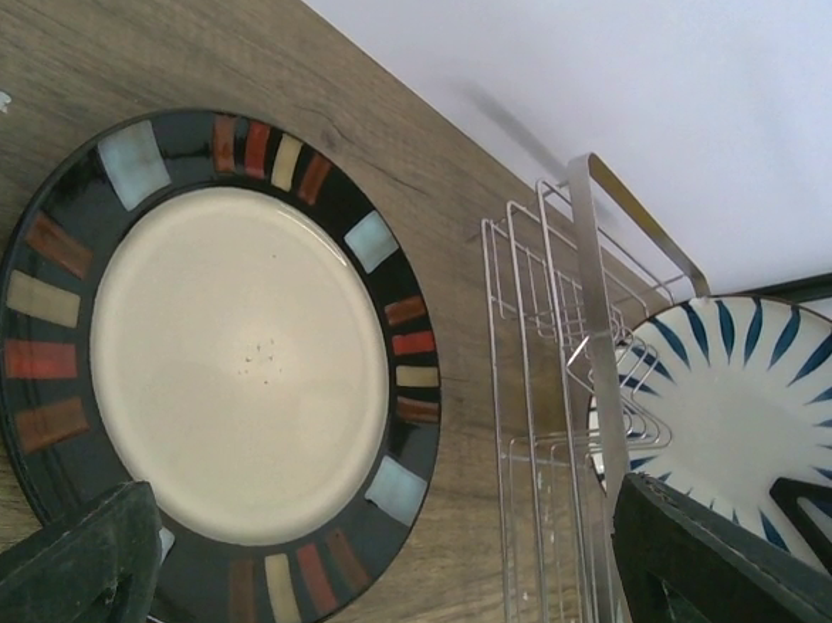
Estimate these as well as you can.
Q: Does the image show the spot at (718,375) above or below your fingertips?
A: above
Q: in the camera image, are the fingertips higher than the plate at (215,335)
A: no
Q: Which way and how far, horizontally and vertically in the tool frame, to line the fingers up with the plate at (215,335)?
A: left 7.3 cm and down 3.8 cm
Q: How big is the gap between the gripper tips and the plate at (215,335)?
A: 16.2 cm
